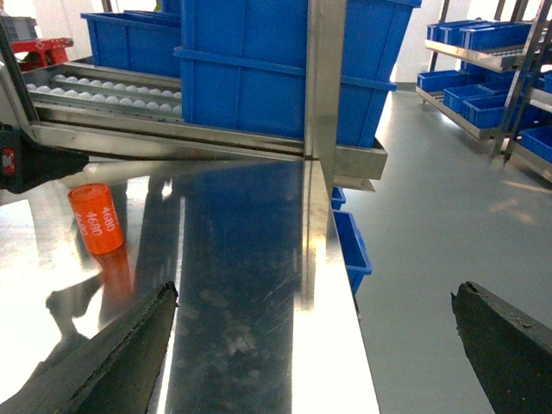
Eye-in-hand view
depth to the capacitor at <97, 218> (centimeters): 42.8
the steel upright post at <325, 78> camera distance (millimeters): 658
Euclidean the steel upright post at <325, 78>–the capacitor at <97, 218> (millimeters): 472
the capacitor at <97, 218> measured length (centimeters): 9.3
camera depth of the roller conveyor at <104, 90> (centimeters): 102.7
